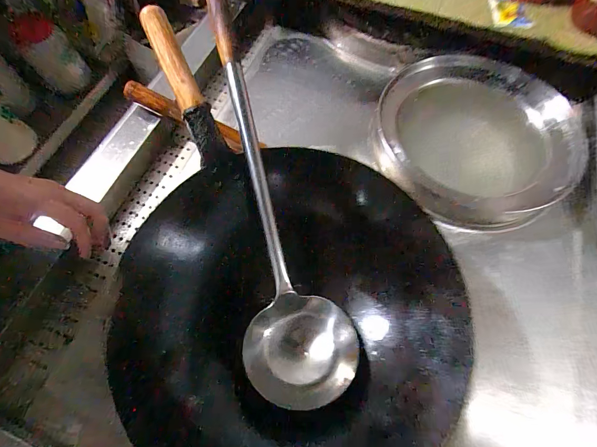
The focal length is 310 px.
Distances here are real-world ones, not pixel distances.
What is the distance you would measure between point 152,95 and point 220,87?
0.15m

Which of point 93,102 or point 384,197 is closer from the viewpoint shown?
point 384,197

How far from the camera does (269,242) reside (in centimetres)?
37.5

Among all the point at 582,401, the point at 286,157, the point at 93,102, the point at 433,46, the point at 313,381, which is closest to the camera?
the point at 313,381

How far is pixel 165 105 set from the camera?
18.29 inches

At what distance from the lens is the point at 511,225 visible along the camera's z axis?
18.69 inches

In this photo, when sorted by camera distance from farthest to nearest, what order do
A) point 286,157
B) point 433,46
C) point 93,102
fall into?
point 93,102, point 433,46, point 286,157

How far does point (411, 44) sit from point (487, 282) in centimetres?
40.4

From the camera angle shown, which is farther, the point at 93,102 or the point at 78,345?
the point at 93,102

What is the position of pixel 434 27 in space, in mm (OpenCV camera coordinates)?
(219, -318, 493)

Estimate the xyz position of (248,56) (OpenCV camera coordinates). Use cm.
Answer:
(-10.2, -33.8, 60.2)

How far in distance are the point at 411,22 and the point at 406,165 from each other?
0.809 ft

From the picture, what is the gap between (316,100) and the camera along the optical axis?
57.1cm

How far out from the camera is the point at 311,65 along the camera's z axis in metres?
0.58

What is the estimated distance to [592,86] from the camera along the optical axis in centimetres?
46.6

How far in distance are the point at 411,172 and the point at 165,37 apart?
1.228ft

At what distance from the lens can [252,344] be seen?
0.34 meters

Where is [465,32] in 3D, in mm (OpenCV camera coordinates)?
(261, -301, 482)

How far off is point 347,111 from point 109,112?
59.7 centimetres

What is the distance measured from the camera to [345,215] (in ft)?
1.24

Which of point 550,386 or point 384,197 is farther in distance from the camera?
point 550,386

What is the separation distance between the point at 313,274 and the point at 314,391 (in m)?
0.12

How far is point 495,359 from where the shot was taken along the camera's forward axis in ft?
1.47
